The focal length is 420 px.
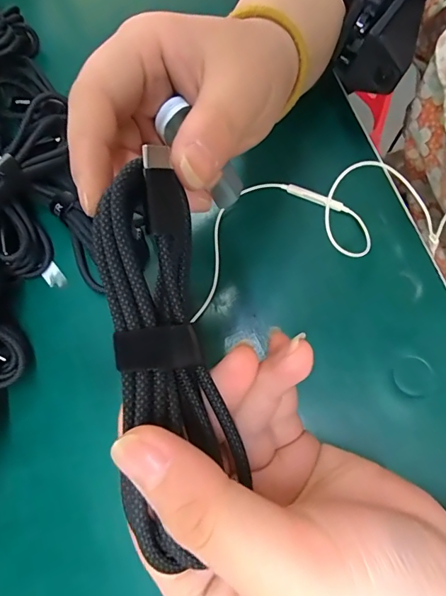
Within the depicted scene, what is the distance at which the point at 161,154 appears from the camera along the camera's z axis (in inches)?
6.64

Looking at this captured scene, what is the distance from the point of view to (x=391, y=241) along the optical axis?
24.5 cm

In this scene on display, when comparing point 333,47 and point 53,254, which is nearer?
point 333,47

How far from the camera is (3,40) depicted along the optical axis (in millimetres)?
256

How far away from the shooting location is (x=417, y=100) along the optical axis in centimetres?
23.4

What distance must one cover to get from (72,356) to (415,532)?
7.08 inches

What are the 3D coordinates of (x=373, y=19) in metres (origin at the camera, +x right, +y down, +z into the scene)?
(0.081, -0.151, 0.214)

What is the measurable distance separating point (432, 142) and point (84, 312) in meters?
0.223

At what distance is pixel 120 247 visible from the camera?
0.383 ft

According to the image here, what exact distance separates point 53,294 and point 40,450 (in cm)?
8.5

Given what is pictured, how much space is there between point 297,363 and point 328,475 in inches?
2.09

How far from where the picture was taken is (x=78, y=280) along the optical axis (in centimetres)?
24.8

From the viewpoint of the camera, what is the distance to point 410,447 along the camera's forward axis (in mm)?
213

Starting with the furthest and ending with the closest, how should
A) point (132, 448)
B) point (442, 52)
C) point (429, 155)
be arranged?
point (429, 155), point (442, 52), point (132, 448)

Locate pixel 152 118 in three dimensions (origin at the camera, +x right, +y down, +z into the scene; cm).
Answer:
(-2.8, -7.0, 15.8)

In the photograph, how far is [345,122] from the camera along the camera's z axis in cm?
26.9

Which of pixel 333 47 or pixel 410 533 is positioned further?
pixel 333 47

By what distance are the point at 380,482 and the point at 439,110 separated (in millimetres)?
198

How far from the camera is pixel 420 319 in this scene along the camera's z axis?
230 mm

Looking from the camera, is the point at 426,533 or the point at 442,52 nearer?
the point at 426,533

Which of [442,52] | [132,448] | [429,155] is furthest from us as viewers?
[429,155]

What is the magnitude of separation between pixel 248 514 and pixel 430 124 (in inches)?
8.99

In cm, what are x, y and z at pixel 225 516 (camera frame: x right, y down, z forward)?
(0.0, 5.0, 9.9)
